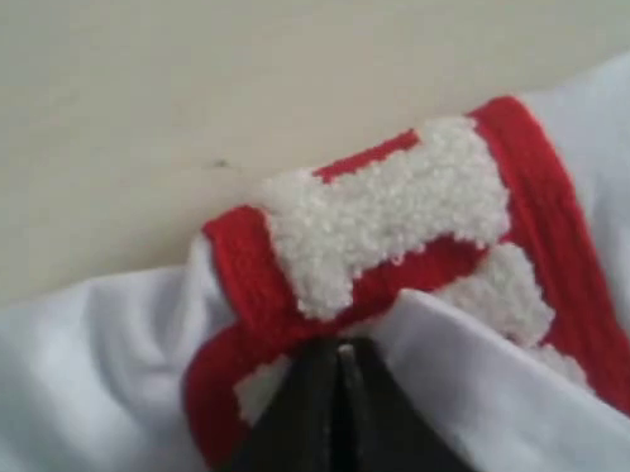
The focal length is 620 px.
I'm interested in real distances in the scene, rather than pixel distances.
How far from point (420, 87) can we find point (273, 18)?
0.04 m

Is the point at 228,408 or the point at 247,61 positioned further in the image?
the point at 247,61

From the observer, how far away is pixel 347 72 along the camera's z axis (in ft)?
0.49

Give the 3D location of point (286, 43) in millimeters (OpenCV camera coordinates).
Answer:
(-7, -46, 150)

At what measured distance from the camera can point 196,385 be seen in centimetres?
11.5

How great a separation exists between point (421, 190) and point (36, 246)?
0.275 feet

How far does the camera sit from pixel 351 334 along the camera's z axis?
0.386 feet

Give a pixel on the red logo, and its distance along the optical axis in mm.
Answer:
(397, 215), 119 mm

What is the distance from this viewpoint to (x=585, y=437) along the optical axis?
0.393 feet

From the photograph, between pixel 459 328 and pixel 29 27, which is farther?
pixel 29 27

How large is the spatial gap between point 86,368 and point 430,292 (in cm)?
6.5

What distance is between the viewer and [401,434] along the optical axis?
8.3cm

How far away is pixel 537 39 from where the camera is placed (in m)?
0.15

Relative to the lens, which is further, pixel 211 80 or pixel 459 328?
pixel 211 80

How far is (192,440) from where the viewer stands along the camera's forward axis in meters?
0.12

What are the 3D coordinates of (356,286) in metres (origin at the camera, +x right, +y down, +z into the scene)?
(0.008, 0.010, 0.117)

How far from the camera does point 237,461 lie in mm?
78
